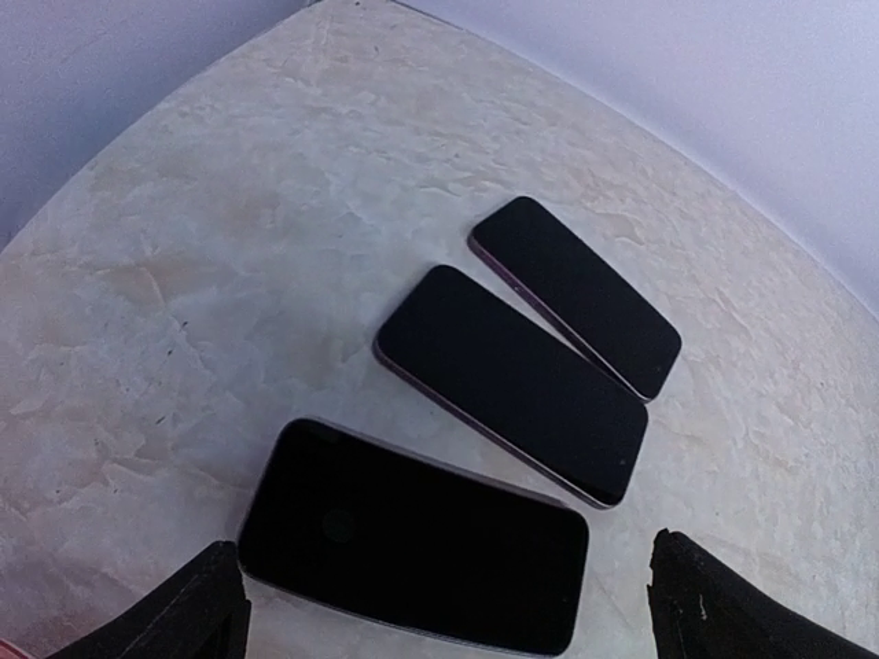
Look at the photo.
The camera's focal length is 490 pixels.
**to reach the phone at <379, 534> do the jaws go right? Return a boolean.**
false

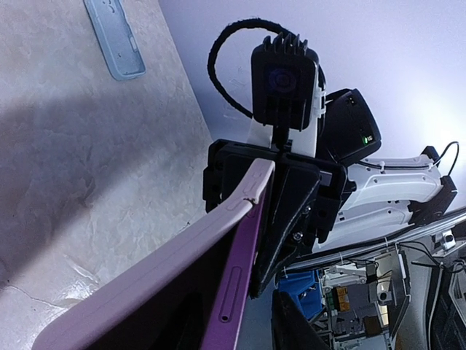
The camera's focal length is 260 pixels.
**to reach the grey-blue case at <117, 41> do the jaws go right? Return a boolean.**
false

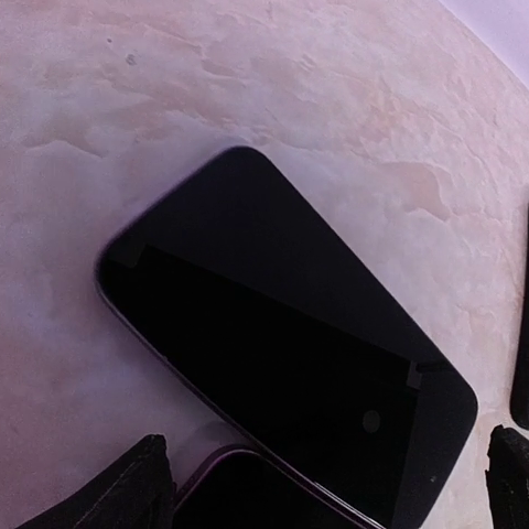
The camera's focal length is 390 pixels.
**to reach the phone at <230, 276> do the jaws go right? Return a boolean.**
false

